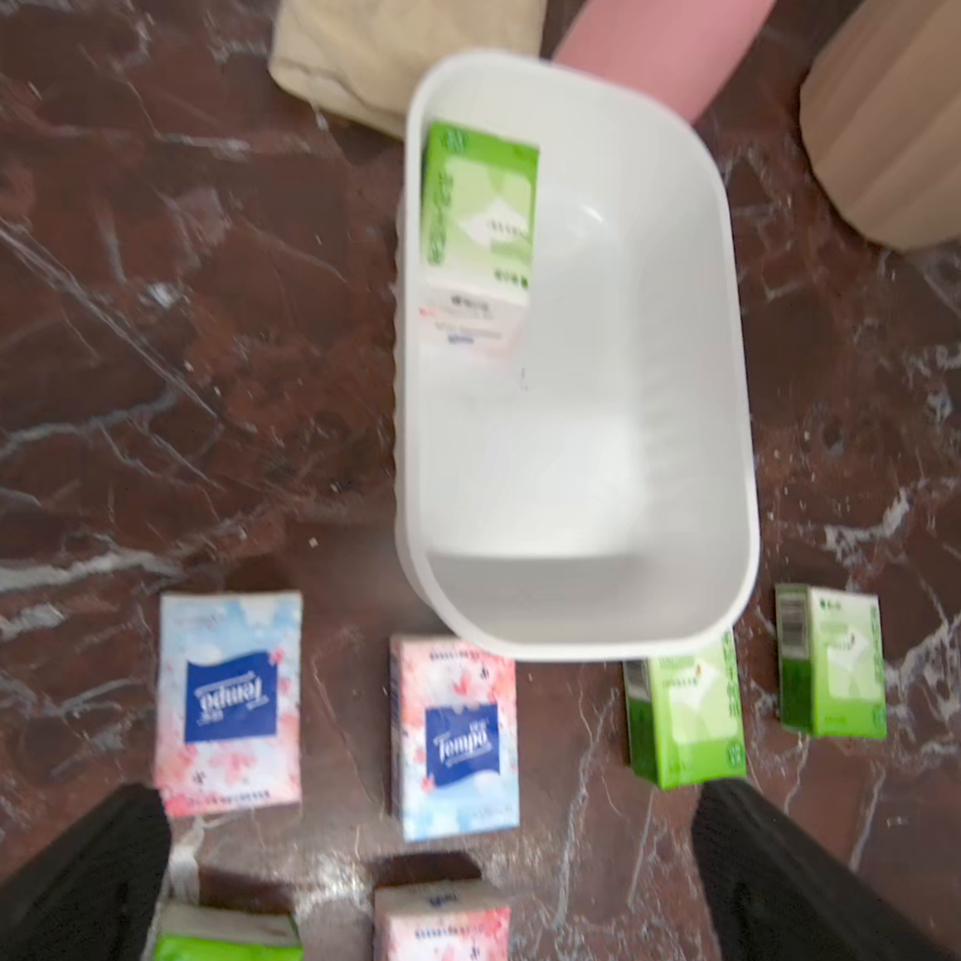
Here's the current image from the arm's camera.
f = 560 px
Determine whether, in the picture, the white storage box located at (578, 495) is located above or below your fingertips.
above
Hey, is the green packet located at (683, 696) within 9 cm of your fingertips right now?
nope
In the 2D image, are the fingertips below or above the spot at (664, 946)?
above
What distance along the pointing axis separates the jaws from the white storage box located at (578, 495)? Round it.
0.20 m
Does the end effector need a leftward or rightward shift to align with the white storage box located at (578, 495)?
right
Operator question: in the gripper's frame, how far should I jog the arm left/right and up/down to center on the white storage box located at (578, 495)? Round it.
right: 0.08 m / down: 0.05 m
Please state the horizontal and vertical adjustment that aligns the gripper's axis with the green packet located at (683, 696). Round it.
right: 0.12 m / down: 0.11 m
